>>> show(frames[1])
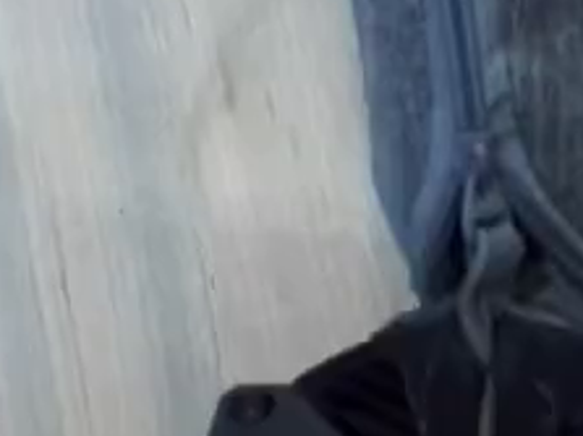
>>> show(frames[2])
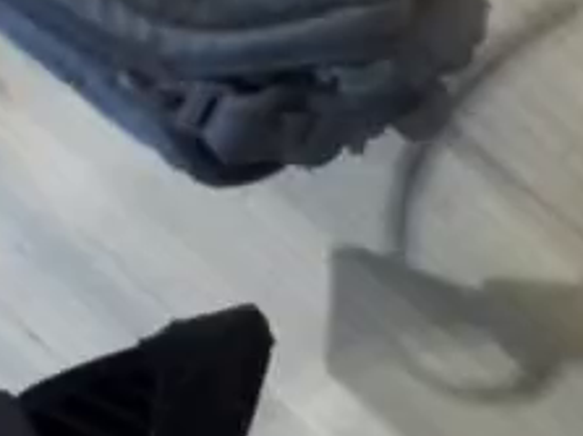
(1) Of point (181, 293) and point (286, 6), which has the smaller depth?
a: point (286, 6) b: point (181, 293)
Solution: a
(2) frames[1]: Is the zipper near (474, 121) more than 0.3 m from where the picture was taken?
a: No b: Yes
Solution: a
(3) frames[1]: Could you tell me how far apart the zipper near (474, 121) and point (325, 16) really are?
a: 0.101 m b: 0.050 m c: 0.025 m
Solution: a
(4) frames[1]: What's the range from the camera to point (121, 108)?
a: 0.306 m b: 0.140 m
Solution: a
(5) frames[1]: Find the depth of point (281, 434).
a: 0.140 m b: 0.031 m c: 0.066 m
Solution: a
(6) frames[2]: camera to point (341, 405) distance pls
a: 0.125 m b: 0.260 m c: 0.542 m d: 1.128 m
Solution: b
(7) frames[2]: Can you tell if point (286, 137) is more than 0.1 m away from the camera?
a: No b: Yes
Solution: b
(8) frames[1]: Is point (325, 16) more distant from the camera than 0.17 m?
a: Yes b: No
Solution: a
